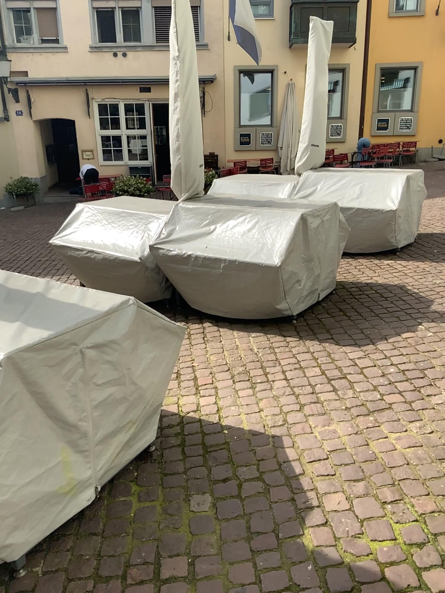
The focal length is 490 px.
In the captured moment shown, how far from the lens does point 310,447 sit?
92.6 inches

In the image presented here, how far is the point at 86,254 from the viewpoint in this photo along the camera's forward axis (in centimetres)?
478

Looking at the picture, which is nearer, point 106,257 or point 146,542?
point 146,542

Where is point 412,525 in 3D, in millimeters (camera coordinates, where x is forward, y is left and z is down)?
(1834, -709, 876)

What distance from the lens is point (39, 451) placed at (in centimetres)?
179

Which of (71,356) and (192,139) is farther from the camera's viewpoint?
(192,139)

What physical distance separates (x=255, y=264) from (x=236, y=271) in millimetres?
174

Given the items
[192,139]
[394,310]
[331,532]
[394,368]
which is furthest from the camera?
[192,139]

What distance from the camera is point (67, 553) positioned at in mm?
1908

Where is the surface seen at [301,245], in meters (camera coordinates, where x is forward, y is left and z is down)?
(3.85, -0.62, -0.35)

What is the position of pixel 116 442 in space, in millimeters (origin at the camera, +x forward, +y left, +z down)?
(2178, 466, 673)

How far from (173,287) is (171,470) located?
6.96 feet

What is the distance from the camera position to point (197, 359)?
348 cm

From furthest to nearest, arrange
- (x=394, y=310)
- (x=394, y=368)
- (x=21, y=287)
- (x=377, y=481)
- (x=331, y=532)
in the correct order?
1. (x=394, y=310)
2. (x=394, y=368)
3. (x=21, y=287)
4. (x=377, y=481)
5. (x=331, y=532)

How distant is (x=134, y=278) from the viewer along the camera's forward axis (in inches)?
170

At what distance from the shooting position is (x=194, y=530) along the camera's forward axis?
6.35 ft

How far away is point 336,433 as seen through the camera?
2436mm

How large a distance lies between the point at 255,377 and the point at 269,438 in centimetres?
67

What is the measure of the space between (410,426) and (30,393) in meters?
1.76

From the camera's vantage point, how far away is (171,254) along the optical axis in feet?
13.2

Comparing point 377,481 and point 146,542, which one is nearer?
point 146,542

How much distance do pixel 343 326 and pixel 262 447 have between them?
5.20 feet

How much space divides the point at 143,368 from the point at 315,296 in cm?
221
